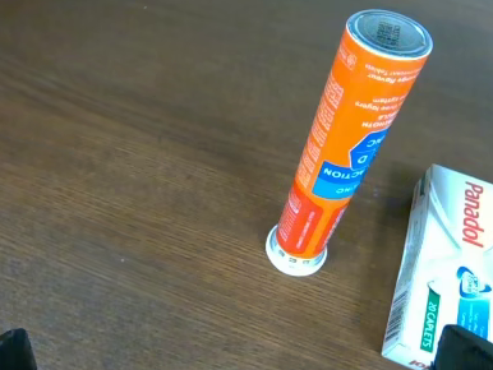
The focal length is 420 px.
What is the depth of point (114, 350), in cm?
19.8
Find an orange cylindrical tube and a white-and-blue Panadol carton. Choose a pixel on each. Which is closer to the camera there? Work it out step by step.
Orange cylindrical tube: pixel (386, 44), depth ≈ 13.0 cm
White-and-blue Panadol carton: pixel (455, 283), depth ≈ 20.6 cm
Compare the depths: 13.0 < 20.6
Answer: orange cylindrical tube
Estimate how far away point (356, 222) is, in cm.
25.7
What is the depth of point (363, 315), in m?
0.221
